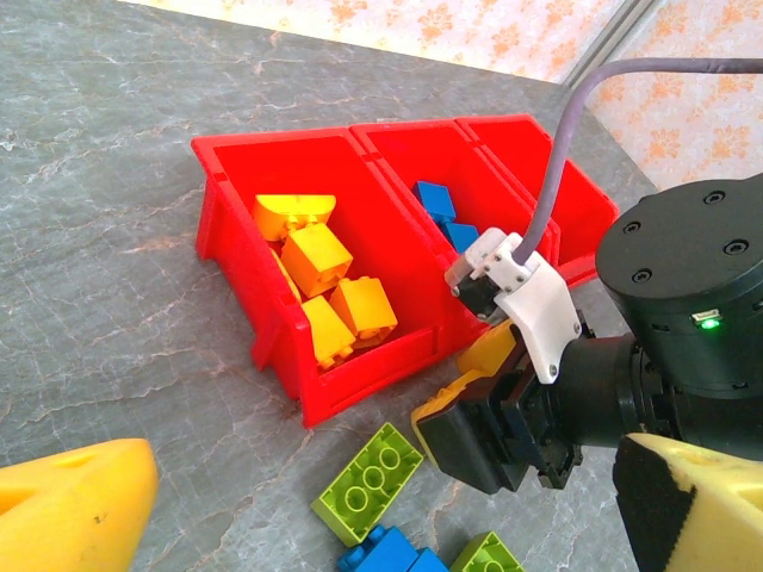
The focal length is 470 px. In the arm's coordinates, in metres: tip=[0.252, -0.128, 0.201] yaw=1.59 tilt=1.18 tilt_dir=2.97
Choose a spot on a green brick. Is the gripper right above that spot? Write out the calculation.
Green brick: at (353, 503)
Spot straight below the gripper: below the picture
Offset right in the picture ≈ 0.060 m
Offset up in the picture ≈ 0.039 m
Picture right, in the arm's axes = (cos(yaw), sin(yaw)) = (cos(1.59), sin(1.59)) = (-0.019, 1.000)
Picture up, in the arm's axes = (-sin(yaw), cos(yaw)) = (-1.000, -0.019)
Move = offset right × picture right + offset up × picture up = 0.060 × (-0.019, 1.000) + 0.039 × (-1.000, -0.019) = (-0.040, 0.059) m
New position = tip + move = (0.252, -0.128) + (-0.040, 0.059) = (0.212, -0.069) m
Distance to move = √((-0.040)² + 0.059²) = 0.071 m
Lined up (within 0.02 m)? 0.071 ≥ 0.02, so no
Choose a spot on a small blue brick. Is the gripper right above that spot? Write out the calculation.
Small blue brick: at (433, 196)
Spot straight below the gripper: below the picture
Offset right in the picture ≈ 0.115 m
Offset up in the picture ≈ 0.296 m
Picture right, in the arm's axes = (cos(yaw), sin(yaw)) = (cos(1.59), sin(1.59)) = (-0.019, 1.000)
Picture up, in the arm's axes = (-sin(yaw), cos(yaw)) = (-1.000, -0.019)
Move = offset right × picture right + offset up × picture up = 0.115 × (-0.019, 1.000) + 0.296 × (-1.000, -0.019) = (-0.298, 0.109) m
New position = tip + move = (0.252, -0.128) + (-0.298, 0.109) = (-0.046, -0.019) m
Distance to move = √((-0.298)² + 0.109²) = 0.317 m
Lined up (within 0.02 m)? 0.317 ≥ 0.02, so no
